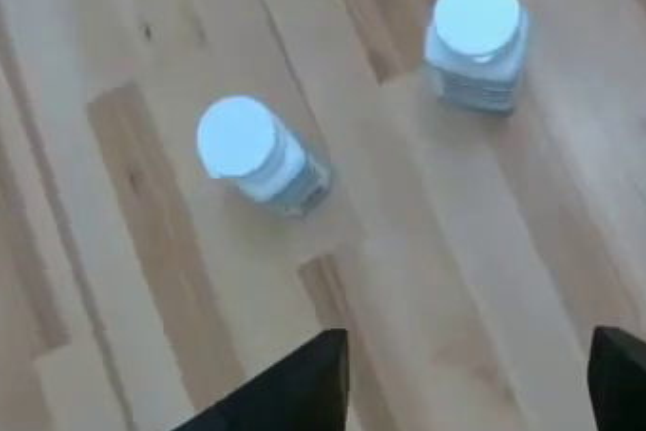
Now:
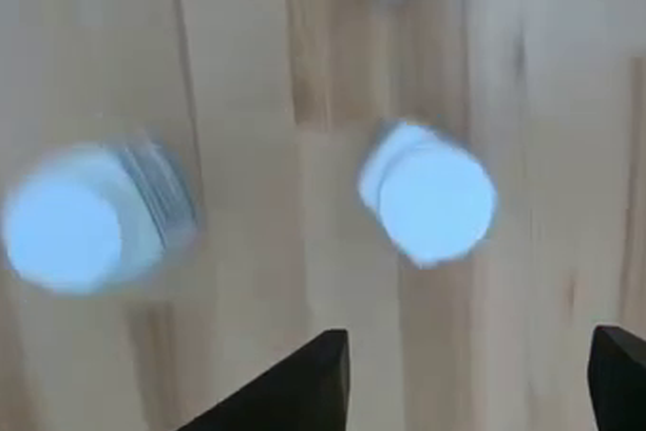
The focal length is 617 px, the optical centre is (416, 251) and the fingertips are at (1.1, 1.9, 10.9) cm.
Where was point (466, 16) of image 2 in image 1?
out of view
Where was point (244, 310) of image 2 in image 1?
[383, 229]
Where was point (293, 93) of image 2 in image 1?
[371, 62]
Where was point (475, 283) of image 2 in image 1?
[553, 132]
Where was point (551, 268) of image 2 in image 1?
[615, 102]
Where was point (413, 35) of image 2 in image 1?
out of view
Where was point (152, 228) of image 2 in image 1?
[297, 145]
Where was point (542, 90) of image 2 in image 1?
out of view
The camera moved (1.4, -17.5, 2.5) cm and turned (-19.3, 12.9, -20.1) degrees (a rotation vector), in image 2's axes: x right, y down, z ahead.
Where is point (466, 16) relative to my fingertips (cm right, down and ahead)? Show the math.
In image 1: out of view, so can't triangulate
Depth ≈ 27.3 cm
Right of the camera = (x - centre x) * depth / focal length = (466 - 416) * 27.3 / 617 = 2.2 cm
Down from the camera = (y - centre y) * depth / focal length = (16 - 251) * 27.3 / 617 = -10.4 cm
Offset = (right, down, depth) - fingertips = (2.2, -10.4, 27.3) - (1.1, 1.9, 10.9) = (1.1, -12.3, 16.4) cm
If I closed now, would that point be between the fingertips? no
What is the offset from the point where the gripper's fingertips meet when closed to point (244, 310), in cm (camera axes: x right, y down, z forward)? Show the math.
In image 1: (383, 229)
Lens distortion: small
Corrected for the turn = (383, 229) rotated by (19.3, -12.9, 20.1) degrees = (283, -29)
Parallax in y = -29 - 310 = -339 px
Pixels from centre = -29 - 251 = -280 px
Depth = (focal length * move down - pixels from centre * move ahead) / parallax = (617 * (-17.5) - (-280) * 2.5) / (-339) = (-10797.5 - (-700)) / (-339) = -10097.5 / (-339) = 29.8 cm
Right of the camera = (x - centre x) * depth / focal length = (244 - 416) * 29.8 / 617 = -8.3 cm
Down from the camera = (y - centre y) * depth / focal length = (310 - 251) * 29.8 / 617 = 2.8 cm
Offset = (right, down, depth) - fingertips = (-8.3, 2.8, 29.8) - (1.1, 1.9, 10.9) = (-9.4, 0.9, 18.9) cm
If I closed now, would that point be between the fingertips? no
